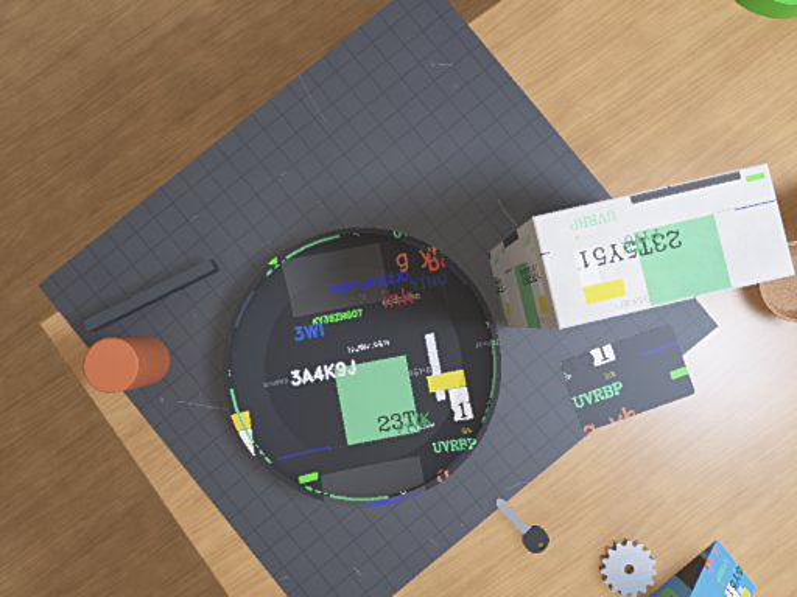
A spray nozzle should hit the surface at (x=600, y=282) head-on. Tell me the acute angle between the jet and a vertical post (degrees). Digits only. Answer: 0
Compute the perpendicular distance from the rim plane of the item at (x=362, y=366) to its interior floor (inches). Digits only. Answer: 0.6
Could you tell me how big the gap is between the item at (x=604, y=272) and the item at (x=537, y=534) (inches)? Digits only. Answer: 4.8
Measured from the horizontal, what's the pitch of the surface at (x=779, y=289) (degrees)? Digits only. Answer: 0
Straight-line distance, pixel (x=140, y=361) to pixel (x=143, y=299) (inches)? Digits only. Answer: 2.5
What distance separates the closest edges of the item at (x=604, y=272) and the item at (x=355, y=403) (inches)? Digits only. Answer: 0.4
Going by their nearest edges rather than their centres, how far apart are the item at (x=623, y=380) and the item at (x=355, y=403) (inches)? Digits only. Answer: 1.9
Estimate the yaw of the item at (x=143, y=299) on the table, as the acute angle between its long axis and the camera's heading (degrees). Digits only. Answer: 63
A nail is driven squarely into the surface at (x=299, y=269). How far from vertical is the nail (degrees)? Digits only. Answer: 28
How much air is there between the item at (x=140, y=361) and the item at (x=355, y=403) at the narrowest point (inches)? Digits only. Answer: 1.7
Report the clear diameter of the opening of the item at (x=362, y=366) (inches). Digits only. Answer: 7.4
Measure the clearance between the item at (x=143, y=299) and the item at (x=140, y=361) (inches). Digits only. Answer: 0.7
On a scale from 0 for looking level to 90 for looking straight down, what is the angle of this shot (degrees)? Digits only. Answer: 88
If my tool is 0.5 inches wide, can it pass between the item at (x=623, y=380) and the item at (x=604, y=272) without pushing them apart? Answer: yes
